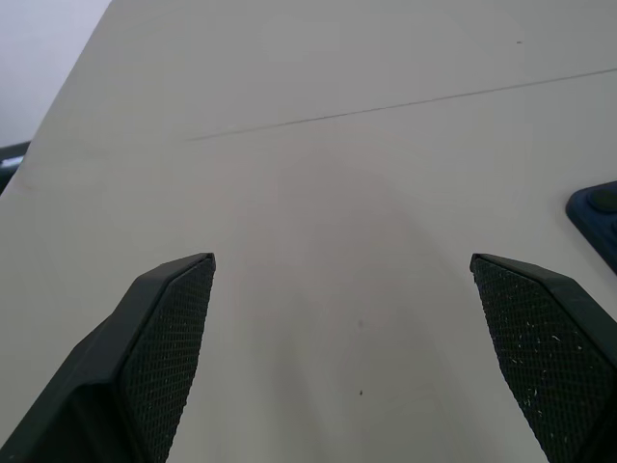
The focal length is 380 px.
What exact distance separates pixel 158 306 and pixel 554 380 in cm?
7.3

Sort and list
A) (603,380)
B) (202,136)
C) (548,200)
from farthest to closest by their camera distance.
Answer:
(202,136) > (548,200) > (603,380)

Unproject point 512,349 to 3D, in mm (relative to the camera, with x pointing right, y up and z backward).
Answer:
(45, -26, -83)

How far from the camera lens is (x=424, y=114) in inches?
10.30

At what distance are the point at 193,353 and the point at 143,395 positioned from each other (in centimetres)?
2.4

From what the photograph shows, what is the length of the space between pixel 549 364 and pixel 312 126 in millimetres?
227

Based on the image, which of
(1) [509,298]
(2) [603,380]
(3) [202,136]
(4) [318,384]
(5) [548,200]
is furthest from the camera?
(3) [202,136]

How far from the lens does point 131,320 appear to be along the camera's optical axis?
0.063 m

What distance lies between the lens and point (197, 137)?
28.1 cm

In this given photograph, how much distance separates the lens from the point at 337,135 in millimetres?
259

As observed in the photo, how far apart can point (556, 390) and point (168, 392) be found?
71mm

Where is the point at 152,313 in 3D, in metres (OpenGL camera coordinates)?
(-0.027, -0.014, -0.066)

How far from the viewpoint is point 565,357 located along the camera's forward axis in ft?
0.215

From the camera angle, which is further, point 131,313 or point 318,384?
point 318,384

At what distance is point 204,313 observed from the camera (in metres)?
0.095

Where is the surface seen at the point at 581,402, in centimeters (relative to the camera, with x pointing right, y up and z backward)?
(4.4, -2.8, -6.1)

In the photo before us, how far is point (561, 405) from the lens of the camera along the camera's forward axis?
0.066 m

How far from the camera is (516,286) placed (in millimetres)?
82

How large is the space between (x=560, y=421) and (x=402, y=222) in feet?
0.444

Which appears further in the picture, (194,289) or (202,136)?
(202,136)

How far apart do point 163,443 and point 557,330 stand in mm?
74

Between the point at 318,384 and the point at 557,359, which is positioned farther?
the point at 318,384

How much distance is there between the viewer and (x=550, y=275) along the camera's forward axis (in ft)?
0.248
